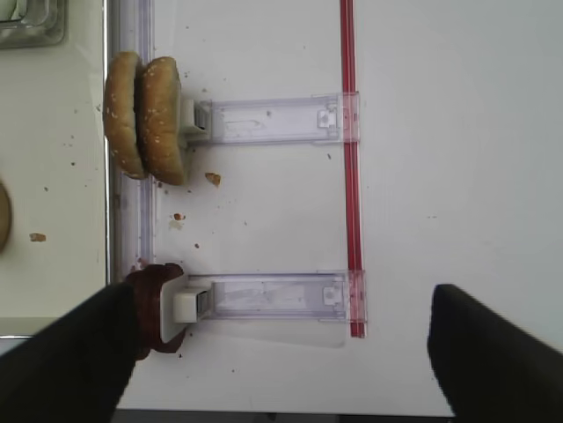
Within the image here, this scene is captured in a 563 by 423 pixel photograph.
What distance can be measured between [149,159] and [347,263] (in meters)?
0.162

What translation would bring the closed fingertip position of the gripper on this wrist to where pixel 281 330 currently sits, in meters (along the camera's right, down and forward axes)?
(-0.002, 0.069, 0.211)

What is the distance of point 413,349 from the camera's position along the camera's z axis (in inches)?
12.67

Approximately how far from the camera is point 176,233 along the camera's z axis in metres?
0.342

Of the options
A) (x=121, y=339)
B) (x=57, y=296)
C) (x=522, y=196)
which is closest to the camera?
(x=121, y=339)

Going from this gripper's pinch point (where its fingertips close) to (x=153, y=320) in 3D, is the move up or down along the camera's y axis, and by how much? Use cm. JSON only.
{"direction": "down", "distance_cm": 4.7}

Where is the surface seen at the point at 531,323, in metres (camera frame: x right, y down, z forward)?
(0.180, 0.091, 0.315)

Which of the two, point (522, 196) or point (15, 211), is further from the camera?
point (15, 211)

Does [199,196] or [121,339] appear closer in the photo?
[121,339]

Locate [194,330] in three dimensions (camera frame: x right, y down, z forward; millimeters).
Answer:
(-70, 103, 336)

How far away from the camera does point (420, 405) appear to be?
1.048ft

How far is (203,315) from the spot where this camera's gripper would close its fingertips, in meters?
0.207

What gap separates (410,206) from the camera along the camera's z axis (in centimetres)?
32.6

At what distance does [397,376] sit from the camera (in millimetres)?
322

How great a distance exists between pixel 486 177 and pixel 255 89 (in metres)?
0.188

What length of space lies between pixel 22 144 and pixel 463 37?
360mm

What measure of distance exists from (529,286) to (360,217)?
13.1cm

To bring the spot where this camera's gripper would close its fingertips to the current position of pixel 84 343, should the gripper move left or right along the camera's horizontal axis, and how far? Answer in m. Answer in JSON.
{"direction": "left", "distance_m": 0.042}

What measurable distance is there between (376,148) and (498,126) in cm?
9.1

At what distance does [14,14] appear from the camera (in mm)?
336

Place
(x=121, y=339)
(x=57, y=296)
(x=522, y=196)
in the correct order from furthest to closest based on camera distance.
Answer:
(x=57, y=296), (x=522, y=196), (x=121, y=339)

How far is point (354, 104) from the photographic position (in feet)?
1.095

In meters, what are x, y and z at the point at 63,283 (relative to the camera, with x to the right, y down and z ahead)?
(-0.176, 0.068, 0.346)

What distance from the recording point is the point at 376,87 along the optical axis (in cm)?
33.3

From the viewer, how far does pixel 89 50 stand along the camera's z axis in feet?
1.161

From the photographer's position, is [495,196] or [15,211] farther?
[15,211]

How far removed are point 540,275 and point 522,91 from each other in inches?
5.36
